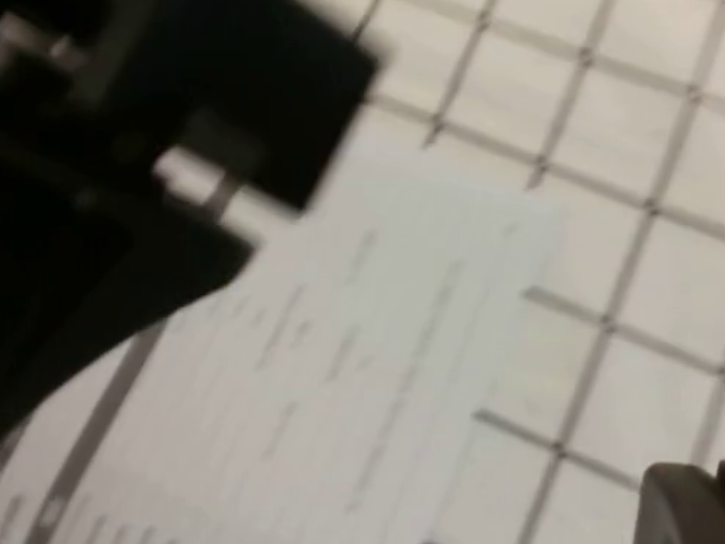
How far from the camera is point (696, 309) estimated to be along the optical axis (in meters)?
0.30

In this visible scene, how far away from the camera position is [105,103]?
4.24 inches

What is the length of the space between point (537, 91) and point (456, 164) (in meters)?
0.04

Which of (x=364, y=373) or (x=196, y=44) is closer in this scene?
(x=196, y=44)

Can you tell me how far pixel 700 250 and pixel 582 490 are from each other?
9.2cm

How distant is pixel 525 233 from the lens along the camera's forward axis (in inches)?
12.14

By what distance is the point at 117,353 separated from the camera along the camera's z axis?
11.96 inches

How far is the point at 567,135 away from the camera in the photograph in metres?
0.32

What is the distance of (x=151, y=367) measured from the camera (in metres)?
0.30

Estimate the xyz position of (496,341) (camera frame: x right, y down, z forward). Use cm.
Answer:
(4.5, 2.4, 29.7)

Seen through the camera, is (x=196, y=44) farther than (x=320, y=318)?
No

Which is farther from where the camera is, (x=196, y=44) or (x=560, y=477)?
(x=560, y=477)

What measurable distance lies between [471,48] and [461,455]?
0.15 metres

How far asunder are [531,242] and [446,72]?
7.2 cm

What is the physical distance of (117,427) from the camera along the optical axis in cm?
29.7

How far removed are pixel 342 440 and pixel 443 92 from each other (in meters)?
0.13

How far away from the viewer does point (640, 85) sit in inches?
12.73

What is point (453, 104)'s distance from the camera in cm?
32.5

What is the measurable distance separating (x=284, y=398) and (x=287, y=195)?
0.585 feet

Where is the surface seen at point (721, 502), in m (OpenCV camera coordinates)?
(0.040, 0.026, 0.098)

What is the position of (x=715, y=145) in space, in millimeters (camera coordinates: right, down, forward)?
(124, -44, 316)
